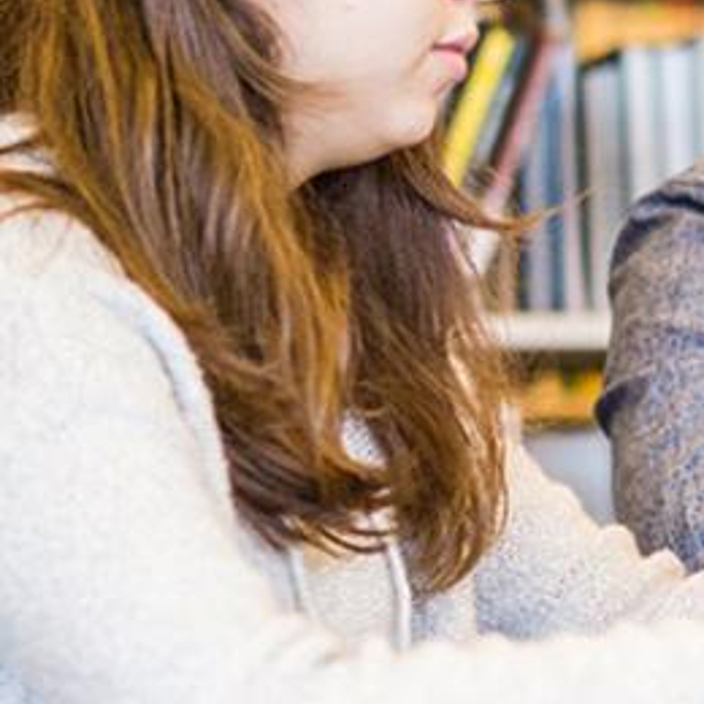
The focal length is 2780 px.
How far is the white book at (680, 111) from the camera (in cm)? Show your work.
Endpoints: (674, 43), (679, 173)
True size: about 11.4 cm
Size in the image = sqrt((679 - 674)^2 + (173 - 43)^2) = 130 px
Distance from the camera = focal length * true size / size in the image = 2780 * 11.4 / 130 = 243.8 cm
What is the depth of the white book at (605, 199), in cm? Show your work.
Endpoints: (600, 59), (605, 306)
True size: about 21.5 cm
Size in the image = sqrt((605 - 600)^2 + (306 - 59)^2) = 247 px
Distance from the camera = focal length * true size / size in the image = 2780 * 21.5 / 247 = 242.0 cm
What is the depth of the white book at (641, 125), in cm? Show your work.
Endpoints: (638, 46), (645, 194)
True size: about 13.0 cm
Size in the image = sqrt((645 - 638)^2 + (194 - 46)^2) = 148 px
Distance from the camera = focal length * true size / size in the image = 2780 * 13.0 / 148 = 244.2 cm
